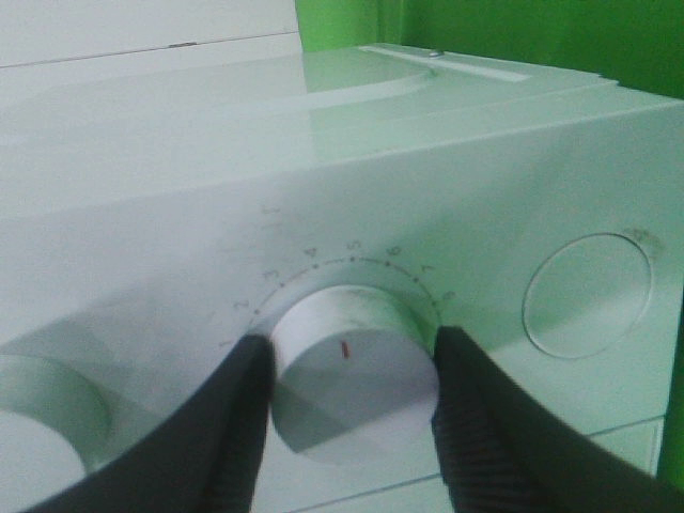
### How far off is the spot at pixel 50,40 from whoever took this picture?
27.1 in

### How far away from the viewer does the spot at pixel 321,373 sit?
4.2 in

### Is the spot at pixel 592,478 in excess of 2 in from the lens?
Yes

